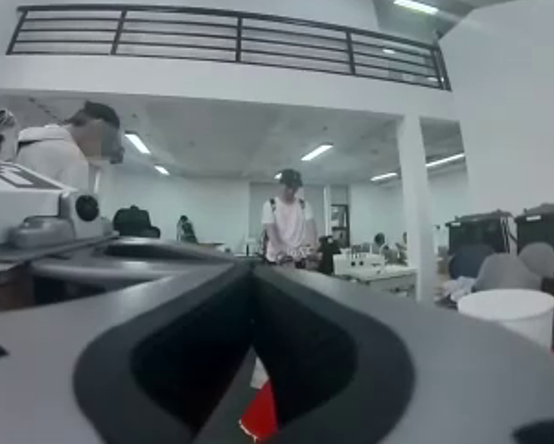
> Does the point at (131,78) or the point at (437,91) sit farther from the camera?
The point at (437,91)
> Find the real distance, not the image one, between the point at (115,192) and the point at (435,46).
About 6.49 m
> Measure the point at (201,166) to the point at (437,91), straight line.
About 4.35 m
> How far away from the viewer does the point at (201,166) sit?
About 5.38 m
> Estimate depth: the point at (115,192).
About 5.50 m
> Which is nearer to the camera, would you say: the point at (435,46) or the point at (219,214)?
The point at (435,46)
